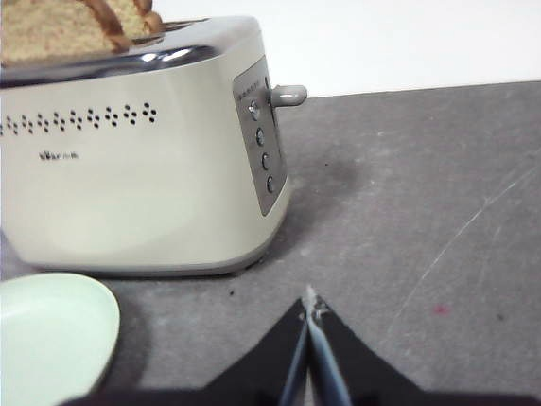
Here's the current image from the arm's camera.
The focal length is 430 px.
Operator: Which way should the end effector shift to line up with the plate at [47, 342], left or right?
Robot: Left.
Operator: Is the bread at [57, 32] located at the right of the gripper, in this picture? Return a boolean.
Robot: false
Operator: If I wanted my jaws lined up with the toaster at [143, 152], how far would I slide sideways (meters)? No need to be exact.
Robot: Something like 0.11 m left.
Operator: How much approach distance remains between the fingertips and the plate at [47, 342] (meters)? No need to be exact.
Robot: The plate at [47, 342]: 0.15 m.
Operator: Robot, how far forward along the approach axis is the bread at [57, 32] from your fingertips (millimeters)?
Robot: Roughly 201 mm ahead of the tips.
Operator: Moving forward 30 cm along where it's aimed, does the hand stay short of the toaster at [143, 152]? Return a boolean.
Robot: false
